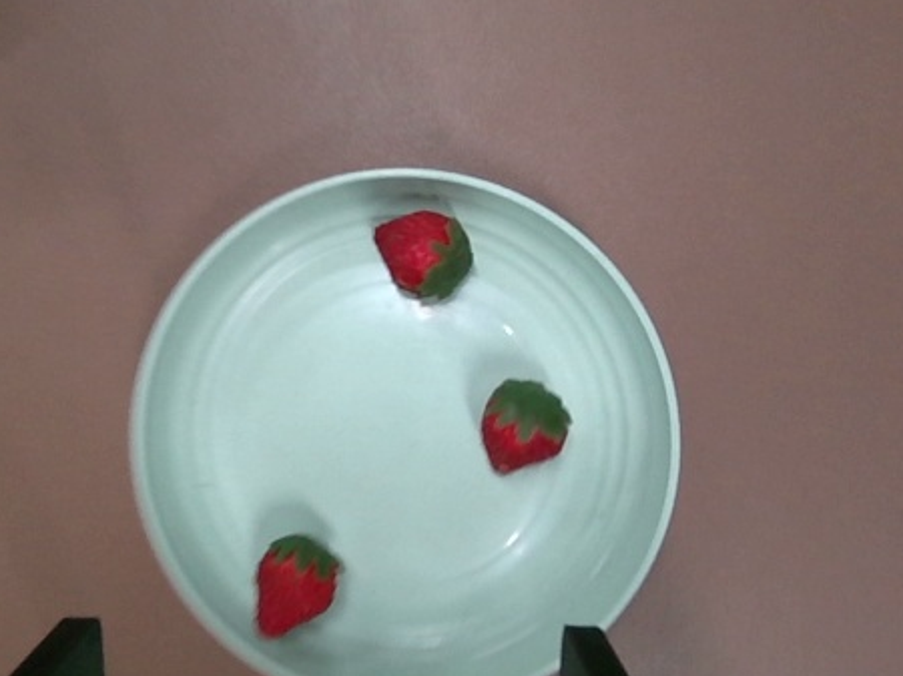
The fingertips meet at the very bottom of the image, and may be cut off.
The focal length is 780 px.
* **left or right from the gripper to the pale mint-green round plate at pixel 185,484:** left
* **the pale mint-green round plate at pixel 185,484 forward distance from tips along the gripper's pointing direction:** 139 millimeters
